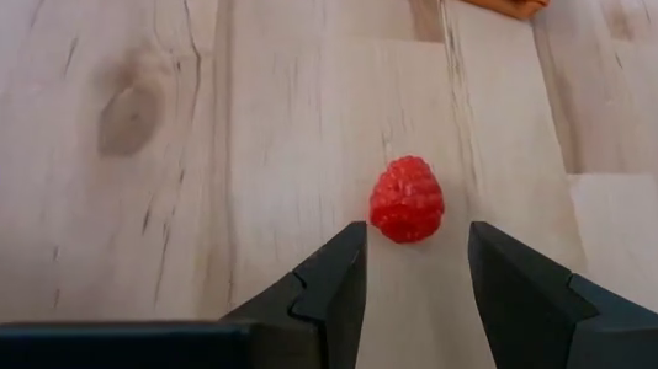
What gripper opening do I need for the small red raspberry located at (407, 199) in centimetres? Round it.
Somewhere near 2 cm.

